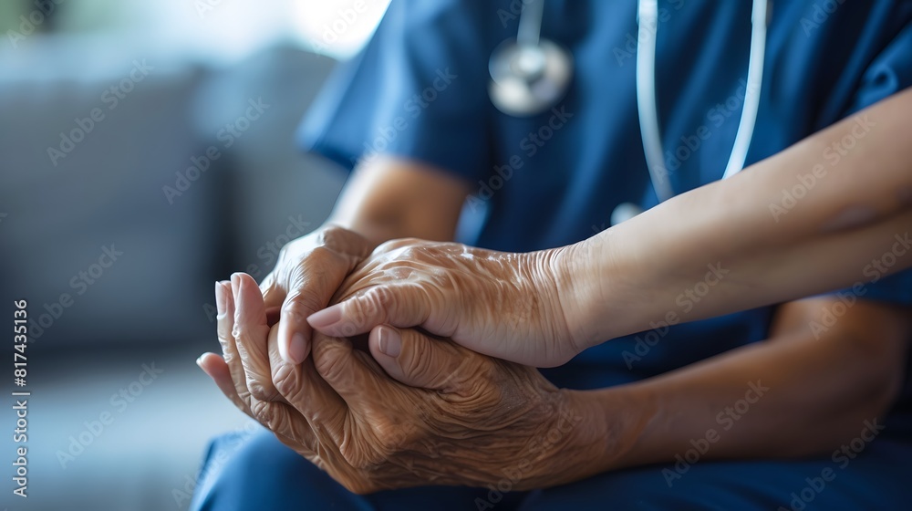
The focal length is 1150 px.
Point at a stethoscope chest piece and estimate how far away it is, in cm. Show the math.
Location: (529, 77)
Endpoints: (489, 91), (572, 61)
Size in the image = √((572 - 489)² + (91 - 61)²) = 88 px
Physical size ≈ 4.5 cm
Depth = focal length · physical size / size in the image = 1150 · 4.5 / 88 = 58.8 cm
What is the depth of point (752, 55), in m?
0.55
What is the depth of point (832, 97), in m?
0.55
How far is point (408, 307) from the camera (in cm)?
44.8
